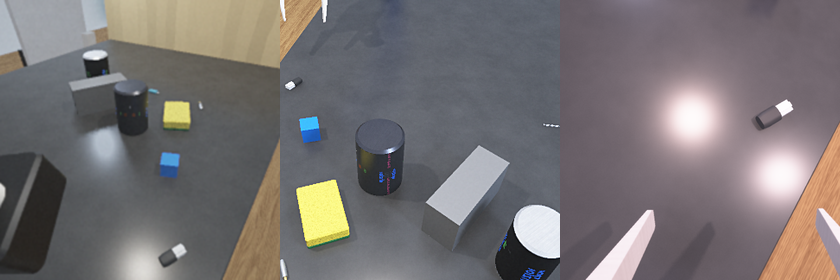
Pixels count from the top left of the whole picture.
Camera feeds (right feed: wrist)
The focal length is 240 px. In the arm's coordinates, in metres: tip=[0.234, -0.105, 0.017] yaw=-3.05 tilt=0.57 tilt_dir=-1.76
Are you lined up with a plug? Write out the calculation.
Plug: pixel (773, 114)
Spot straight below the gripper: (716, 209)
Gap right in the picture ≈ 0.052 m
Gap up in the picture ≈ 0.086 m
Picture right, in the arm's axes = (cos(yaw), sin(yaw)) = (cos(-3.05), sin(-3.05)) = (-0.996, -0.091)
Picture up, in the arm's axes = (-sin(yaw), cos(yaw)) = (0.091, -0.996)
Move = gap right × picture right + gap up × picture up = 0.052 × (-0.996, -0.091) + 0.086 × (0.091, -0.996) = (-0.044, -0.090) m
New position = tip + move = (0.234, -0.105) + (-0.044, -0.090) = (0.190, -0.195) m
Distance to move = √((-0.044)² + (-0.090)²) = 0.100 m
Lined up (within 0.02 m)? 0.100 ≥ 0.02, so no
